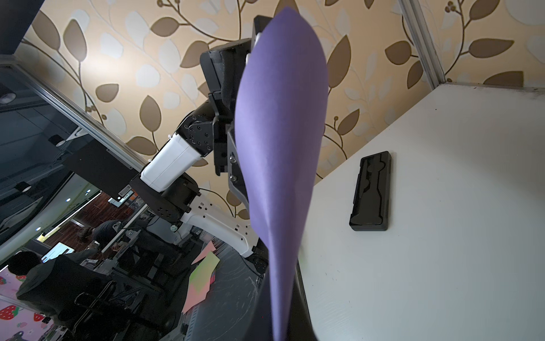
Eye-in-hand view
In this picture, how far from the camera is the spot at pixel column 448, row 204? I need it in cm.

roughly 40.8 cm

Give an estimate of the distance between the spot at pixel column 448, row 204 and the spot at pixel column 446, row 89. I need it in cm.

roughly 43.4 cm

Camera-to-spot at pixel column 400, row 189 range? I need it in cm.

roughly 51.2 cm

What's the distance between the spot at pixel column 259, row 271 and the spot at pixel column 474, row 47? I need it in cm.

roughly 84.7 cm

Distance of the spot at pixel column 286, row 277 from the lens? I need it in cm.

roughly 6.7 cm

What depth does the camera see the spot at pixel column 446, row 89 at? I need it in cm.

roughly 63.3 cm

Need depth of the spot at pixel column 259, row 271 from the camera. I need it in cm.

roughly 56.9 cm

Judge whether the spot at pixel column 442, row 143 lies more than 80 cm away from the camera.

nope

